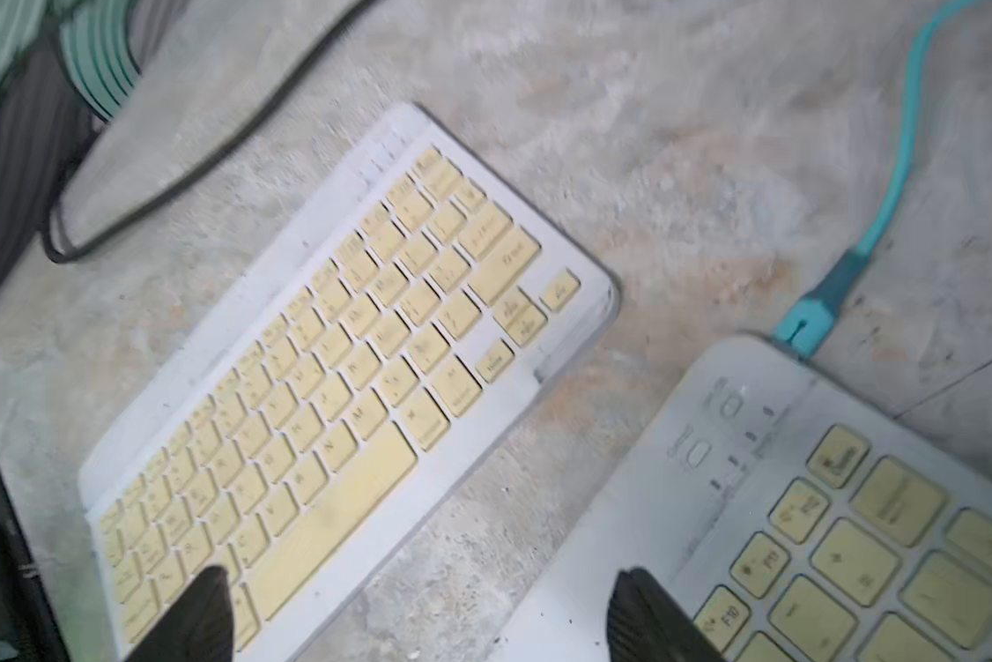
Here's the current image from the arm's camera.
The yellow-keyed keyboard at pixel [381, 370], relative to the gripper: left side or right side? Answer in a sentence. Aligning the TCP with the yellow-keyed keyboard at pixel [381, 370] requires a shift to the left.
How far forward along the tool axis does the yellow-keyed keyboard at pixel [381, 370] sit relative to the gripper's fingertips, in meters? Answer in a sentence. Along where the gripper points, the separation between its tips and the yellow-keyed keyboard at pixel [381, 370] is 0.130 m.
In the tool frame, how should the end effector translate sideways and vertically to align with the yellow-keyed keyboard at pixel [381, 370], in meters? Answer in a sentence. The alignment correction needed for the yellow-keyed keyboard at pixel [381, 370] in the end effector's frame is 0.013 m to the left and 0.052 m down.
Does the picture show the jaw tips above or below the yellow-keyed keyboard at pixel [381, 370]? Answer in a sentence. The jaw tips appear below the yellow-keyed keyboard at pixel [381, 370] in the picture.
